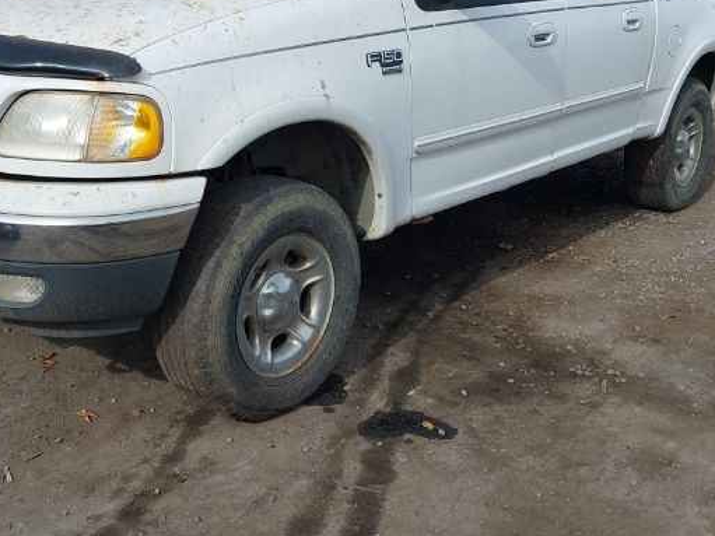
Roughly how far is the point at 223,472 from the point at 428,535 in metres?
0.71

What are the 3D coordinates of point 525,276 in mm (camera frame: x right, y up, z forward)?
(861, -39, 5103)

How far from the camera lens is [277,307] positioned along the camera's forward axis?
11.1 feet

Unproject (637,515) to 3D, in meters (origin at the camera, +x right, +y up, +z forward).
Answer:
(0.83, -0.73, 3.03)

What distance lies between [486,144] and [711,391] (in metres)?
1.32

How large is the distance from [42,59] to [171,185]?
0.53 meters

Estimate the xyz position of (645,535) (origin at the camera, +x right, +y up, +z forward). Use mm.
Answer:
(825, -767, 2939)

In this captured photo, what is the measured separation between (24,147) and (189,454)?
1.18 metres

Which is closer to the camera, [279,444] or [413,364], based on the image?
[279,444]

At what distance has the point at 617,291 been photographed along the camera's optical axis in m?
4.91

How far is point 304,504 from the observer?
3.01 meters

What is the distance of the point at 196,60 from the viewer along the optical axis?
2887mm

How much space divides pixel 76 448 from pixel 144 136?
45.5 inches

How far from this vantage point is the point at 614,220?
6171 mm

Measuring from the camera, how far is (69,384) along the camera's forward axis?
12.1 ft

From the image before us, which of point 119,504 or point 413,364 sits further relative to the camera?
point 413,364

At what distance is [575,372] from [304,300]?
118cm

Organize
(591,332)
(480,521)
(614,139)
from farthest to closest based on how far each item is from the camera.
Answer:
(614,139) > (591,332) > (480,521)

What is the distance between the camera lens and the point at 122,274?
2.83 m

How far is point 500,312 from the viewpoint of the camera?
4.58 meters

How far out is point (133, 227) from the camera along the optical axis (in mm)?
2792

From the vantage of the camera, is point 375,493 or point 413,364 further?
point 413,364

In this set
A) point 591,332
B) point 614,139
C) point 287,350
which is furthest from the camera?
point 614,139
